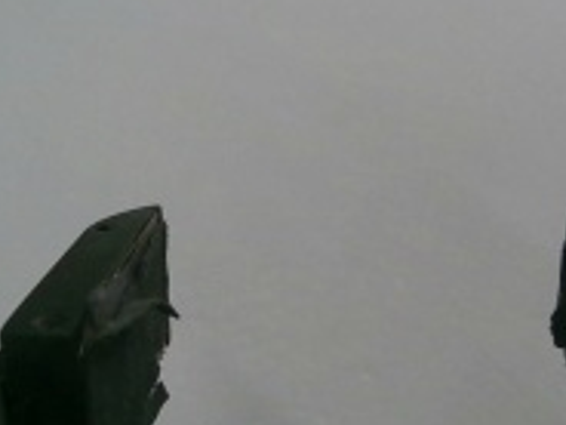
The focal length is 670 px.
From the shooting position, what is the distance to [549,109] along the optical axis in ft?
0.779

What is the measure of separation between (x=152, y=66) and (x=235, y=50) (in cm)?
3.1

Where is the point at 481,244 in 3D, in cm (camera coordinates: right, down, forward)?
(6.3, 1.0, 20.9)

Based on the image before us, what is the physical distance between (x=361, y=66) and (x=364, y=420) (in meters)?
0.130

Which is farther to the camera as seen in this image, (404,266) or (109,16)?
(109,16)

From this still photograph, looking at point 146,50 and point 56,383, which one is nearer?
point 56,383

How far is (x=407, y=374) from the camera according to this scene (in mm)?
187

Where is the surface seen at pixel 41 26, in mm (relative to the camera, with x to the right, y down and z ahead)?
(-92, -71, 259)

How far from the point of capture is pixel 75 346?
0.230 ft

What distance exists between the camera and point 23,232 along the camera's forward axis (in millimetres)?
212

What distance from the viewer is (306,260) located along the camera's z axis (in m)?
0.206

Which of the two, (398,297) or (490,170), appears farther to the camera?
(490,170)

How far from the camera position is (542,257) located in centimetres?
20.6

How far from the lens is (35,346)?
0.070 m

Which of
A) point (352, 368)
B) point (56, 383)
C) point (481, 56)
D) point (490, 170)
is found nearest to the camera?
point (56, 383)

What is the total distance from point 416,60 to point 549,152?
60 mm

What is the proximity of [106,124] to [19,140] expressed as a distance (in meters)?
0.029

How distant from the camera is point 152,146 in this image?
229mm

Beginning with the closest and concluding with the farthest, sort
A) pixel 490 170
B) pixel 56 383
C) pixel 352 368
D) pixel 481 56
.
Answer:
pixel 56 383 < pixel 352 368 < pixel 490 170 < pixel 481 56

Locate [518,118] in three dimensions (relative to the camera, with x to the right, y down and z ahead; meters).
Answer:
(0.084, -0.033, 0.235)

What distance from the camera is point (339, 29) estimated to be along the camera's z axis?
0.258 m

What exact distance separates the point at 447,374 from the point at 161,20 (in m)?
0.169

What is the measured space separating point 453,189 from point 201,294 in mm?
89
